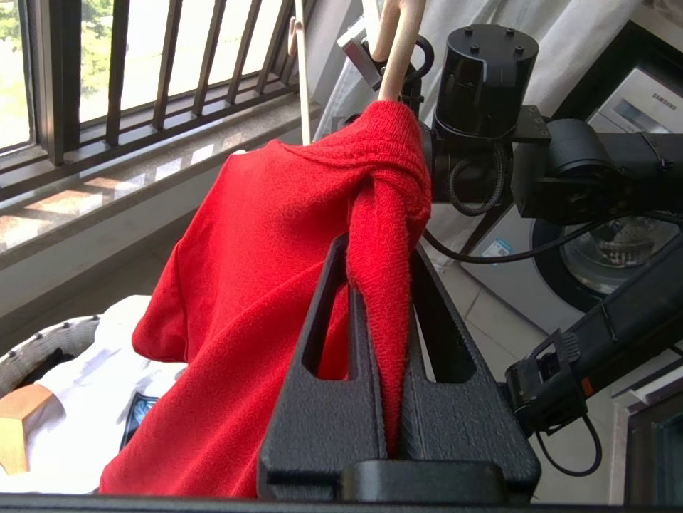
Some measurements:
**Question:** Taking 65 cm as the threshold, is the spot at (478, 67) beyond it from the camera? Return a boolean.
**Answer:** False

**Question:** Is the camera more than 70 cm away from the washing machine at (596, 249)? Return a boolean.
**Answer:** True

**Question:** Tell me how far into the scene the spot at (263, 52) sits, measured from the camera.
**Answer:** Roughly 135.4 cm from the viewpoint.

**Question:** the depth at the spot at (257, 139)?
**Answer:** Estimated at 135.2 cm.

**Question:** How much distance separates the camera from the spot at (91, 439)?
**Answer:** Its depth is about 61.4 cm.

